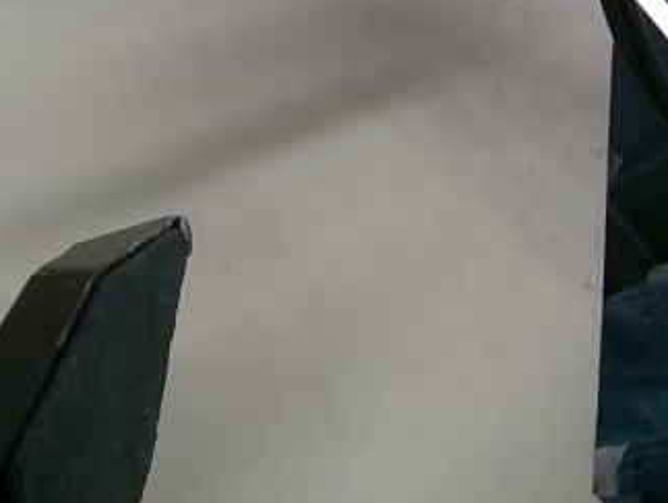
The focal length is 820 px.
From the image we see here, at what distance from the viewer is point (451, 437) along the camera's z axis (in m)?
0.249

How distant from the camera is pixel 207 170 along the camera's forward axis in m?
0.245

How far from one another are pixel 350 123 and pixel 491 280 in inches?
3.01

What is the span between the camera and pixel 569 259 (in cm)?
33.1

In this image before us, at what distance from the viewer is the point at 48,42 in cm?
23.4

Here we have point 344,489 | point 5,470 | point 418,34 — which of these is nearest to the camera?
point 5,470

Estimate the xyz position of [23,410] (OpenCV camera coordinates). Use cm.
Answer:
(-2.4, 1.2, 6.4)

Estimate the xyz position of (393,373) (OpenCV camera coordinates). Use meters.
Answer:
(0.018, 0.037, 0.248)

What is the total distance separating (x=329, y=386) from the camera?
233 millimetres

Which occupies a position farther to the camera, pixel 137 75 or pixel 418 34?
pixel 418 34

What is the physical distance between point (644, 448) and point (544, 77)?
0.648m

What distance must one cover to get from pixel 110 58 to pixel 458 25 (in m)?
0.180

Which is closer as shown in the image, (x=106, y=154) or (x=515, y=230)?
(x=106, y=154)

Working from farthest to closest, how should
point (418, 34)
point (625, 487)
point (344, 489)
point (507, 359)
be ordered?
point (625, 487), point (418, 34), point (507, 359), point (344, 489)

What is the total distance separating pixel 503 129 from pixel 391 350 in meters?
0.139

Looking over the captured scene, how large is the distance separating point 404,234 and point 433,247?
0.013m

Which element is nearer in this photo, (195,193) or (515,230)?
(195,193)

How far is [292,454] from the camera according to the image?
0.215 meters

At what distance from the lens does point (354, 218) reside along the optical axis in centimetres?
27.0

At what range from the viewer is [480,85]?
35.5 cm

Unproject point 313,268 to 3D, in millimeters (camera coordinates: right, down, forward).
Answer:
(-6, 5, 250)

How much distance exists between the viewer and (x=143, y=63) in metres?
0.250

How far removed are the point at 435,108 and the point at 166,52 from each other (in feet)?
0.382
